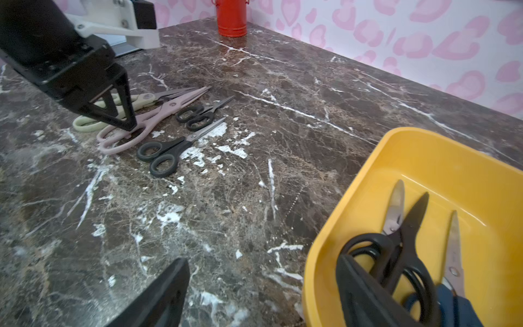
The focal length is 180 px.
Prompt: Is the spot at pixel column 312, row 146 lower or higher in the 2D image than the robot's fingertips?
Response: higher

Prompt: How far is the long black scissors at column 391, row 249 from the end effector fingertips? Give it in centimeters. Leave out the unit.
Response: 14.2

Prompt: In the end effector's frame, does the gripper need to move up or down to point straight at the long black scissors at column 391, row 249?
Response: down

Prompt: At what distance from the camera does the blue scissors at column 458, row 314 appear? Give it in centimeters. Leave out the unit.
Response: 15.0

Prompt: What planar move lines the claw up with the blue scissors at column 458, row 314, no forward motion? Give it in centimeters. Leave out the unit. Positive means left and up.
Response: [-16.2, -8.2]

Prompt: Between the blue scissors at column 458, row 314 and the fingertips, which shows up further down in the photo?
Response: the blue scissors at column 458, row 314

